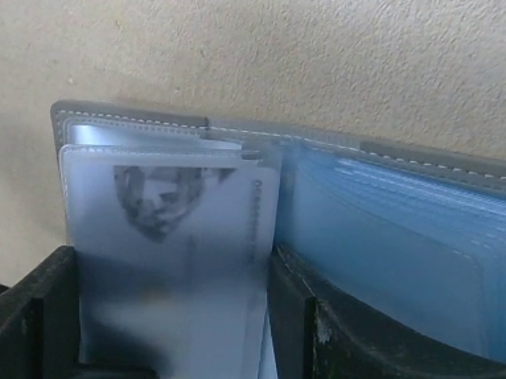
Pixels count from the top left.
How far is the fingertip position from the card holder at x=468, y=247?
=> 0.075 meters
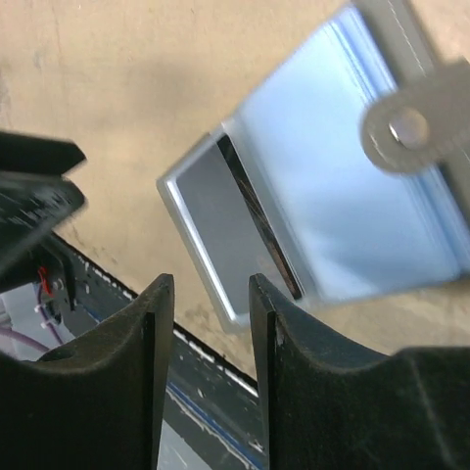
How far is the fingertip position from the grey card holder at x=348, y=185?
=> 0.062 meters
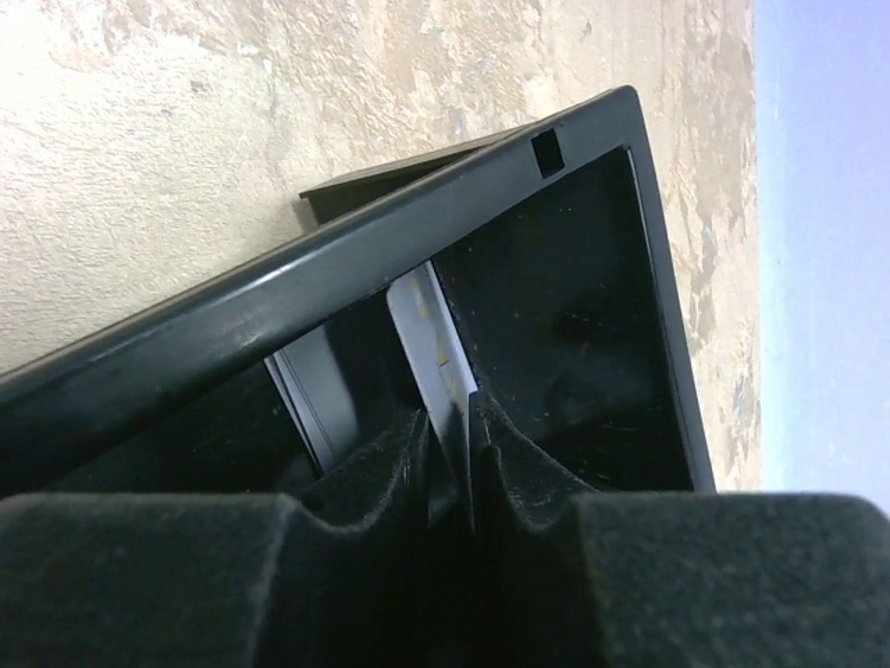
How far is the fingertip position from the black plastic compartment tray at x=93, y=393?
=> 0.104 meters
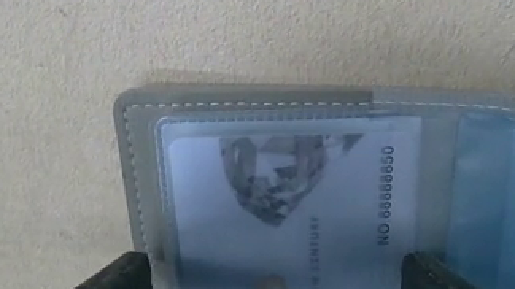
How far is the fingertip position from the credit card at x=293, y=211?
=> 0.015 meters
